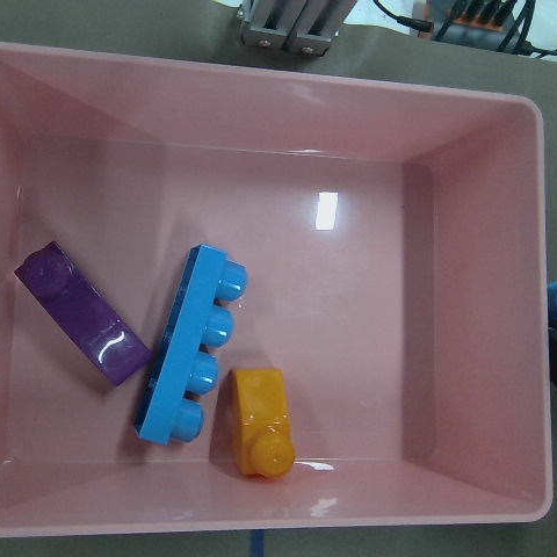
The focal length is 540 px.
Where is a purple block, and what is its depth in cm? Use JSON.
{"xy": [80, 310], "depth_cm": 33.2}
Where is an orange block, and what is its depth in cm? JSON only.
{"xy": [262, 446], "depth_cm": 32.4}
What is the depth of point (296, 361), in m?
0.39
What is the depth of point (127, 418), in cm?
36.5
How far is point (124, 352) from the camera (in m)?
0.34
